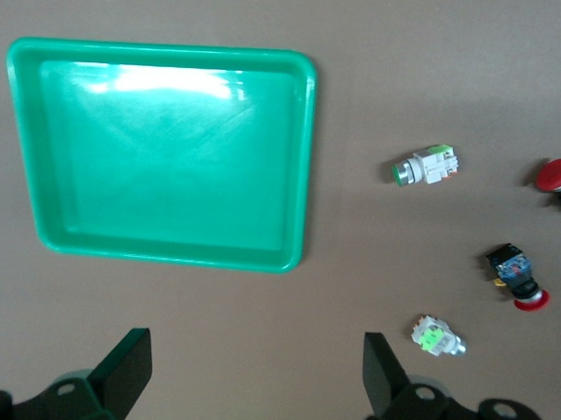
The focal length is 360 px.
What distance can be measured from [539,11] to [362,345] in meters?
0.438

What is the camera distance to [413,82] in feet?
1.286

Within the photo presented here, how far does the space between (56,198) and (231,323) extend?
28.4 centimetres

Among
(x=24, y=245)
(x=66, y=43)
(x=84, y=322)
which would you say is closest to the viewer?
(x=66, y=43)

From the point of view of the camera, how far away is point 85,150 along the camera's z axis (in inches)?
17.38

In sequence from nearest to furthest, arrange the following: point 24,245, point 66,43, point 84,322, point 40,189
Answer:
point 66,43 → point 40,189 → point 24,245 → point 84,322

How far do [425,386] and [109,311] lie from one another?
50.8 centimetres

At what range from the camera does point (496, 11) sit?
36.5cm

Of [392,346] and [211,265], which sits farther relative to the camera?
[392,346]

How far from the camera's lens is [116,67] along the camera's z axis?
0.408m

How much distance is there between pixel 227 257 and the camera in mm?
456

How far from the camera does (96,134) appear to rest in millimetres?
434

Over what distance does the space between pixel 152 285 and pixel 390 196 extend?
337 millimetres

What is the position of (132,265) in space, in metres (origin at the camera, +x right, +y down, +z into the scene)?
(-0.200, 0.076, 0.487)

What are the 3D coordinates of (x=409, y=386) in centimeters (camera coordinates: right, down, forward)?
(4.0, 5.5, 11.1)

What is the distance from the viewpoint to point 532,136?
40.0cm

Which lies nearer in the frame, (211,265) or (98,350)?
(211,265)

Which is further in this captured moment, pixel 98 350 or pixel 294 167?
pixel 98 350

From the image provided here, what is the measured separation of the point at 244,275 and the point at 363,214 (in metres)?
0.174

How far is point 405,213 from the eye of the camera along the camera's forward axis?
0.439 m

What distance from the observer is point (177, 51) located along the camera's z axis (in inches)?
14.89

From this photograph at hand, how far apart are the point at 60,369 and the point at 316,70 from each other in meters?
0.577

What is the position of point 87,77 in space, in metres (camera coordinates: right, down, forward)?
(-0.222, -0.152, 0.414)
